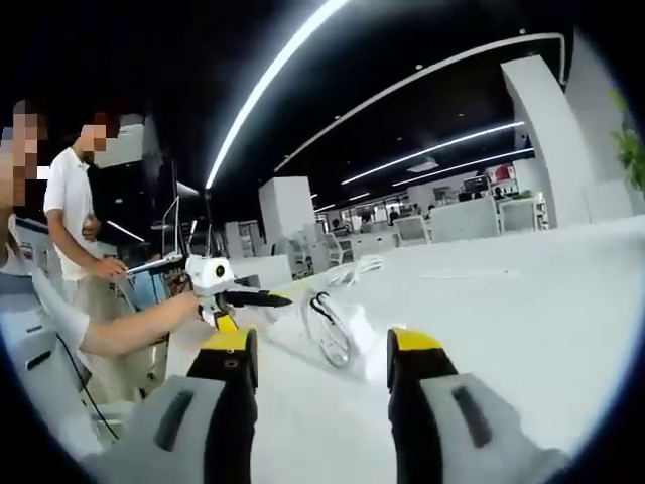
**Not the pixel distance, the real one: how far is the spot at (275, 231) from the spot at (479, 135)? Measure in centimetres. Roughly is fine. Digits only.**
523

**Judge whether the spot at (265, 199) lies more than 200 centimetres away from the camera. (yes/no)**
Yes.

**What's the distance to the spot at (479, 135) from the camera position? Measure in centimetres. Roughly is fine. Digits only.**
324

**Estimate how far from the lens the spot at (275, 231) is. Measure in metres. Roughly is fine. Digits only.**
4.95

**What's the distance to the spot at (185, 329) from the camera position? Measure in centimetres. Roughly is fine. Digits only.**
41

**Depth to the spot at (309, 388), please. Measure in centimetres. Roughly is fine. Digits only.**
19

